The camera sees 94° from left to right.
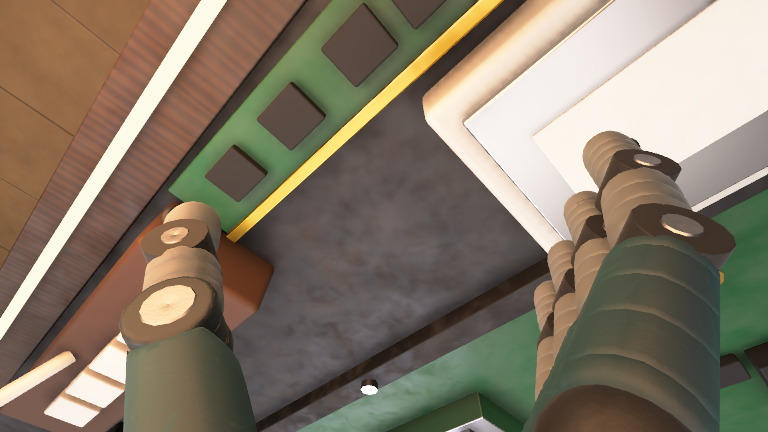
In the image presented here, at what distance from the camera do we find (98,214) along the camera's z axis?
1.226ft

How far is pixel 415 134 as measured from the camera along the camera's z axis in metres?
0.326

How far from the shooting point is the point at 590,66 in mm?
231

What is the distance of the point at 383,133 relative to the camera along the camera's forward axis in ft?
1.072

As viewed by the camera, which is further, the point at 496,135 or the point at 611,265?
the point at 496,135

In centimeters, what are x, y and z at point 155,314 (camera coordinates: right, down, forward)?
(-5.7, 2.5, 9.1)

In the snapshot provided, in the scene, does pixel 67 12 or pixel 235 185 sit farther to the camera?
pixel 67 12

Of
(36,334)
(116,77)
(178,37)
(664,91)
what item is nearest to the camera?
(664,91)

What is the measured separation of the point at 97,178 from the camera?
0.342 metres

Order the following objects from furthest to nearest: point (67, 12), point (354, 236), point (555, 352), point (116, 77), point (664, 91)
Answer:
point (67, 12)
point (354, 236)
point (116, 77)
point (664, 91)
point (555, 352)

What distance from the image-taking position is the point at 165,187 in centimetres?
36.7

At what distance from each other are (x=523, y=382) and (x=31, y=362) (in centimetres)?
73.3

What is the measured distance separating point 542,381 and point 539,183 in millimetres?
188

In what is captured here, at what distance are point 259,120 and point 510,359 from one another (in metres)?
0.421

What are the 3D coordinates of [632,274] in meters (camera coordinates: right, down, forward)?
(0.042, 0.010, 0.061)

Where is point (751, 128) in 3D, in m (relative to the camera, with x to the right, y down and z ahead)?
(0.254, -0.060, 0.250)

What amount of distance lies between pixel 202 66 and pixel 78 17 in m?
1.029

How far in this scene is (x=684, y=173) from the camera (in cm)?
27.1

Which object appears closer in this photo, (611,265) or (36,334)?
(611,265)

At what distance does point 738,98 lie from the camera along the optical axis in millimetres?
236

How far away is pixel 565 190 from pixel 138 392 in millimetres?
288

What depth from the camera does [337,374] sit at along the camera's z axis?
54.2 cm

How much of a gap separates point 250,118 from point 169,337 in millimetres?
255
